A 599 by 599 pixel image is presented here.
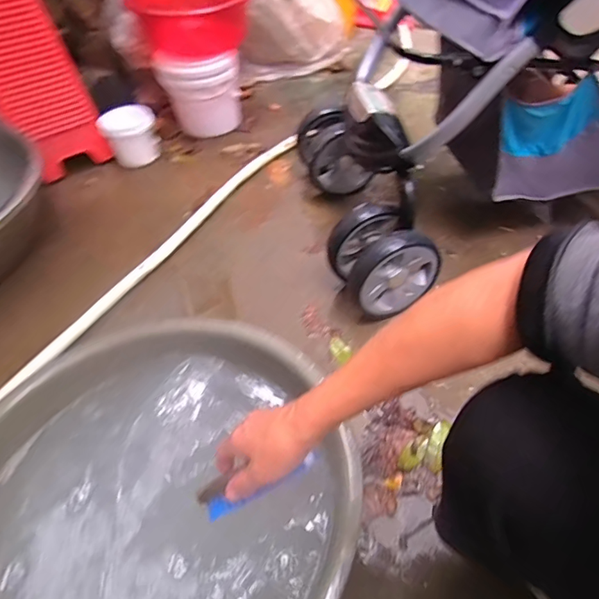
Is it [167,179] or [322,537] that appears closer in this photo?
[322,537]

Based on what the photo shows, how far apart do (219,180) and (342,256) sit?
0.600 meters

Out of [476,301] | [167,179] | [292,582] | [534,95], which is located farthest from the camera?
[167,179]

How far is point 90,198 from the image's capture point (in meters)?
1.256

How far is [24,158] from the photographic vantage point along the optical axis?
1158 millimetres

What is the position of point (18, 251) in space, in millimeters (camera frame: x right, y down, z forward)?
(-588, -110, 1097)

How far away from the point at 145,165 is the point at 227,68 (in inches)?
14.10

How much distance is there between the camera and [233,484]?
0.473m

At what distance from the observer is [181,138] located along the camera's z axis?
134.5 cm

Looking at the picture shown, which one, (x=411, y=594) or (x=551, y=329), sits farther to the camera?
(x=411, y=594)

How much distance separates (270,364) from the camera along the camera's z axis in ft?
2.353

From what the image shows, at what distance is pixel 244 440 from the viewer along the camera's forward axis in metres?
0.453

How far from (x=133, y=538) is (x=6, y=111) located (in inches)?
42.41

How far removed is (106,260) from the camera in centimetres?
127.1

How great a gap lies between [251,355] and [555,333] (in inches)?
20.06

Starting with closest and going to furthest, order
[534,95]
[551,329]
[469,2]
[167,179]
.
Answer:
[551,329] → [469,2] → [534,95] → [167,179]

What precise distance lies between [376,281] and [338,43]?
1.073 meters

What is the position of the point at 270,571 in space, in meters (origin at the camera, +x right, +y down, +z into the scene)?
(-0.028, 0.332, 0.603)

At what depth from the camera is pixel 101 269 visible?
1.255 meters

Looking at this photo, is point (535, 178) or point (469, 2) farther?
point (535, 178)

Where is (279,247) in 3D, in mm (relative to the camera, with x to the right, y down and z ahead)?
(-38, -132, 1155)

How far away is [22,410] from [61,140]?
84.8 cm

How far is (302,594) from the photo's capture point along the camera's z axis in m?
0.567
